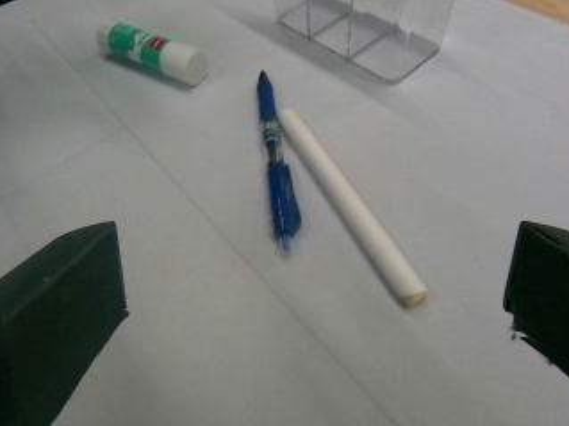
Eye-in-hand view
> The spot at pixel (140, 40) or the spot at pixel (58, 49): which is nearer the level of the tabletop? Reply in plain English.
The spot at pixel (58, 49) is lower.
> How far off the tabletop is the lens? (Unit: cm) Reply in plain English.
It's 18.8 cm up.
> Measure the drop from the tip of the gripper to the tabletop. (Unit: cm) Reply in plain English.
I'd estimate 8.9 cm.
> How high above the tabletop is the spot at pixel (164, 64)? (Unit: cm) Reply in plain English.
Its height is 1.7 cm.
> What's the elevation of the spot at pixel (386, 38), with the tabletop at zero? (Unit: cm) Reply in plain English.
Its height is 3.4 cm.
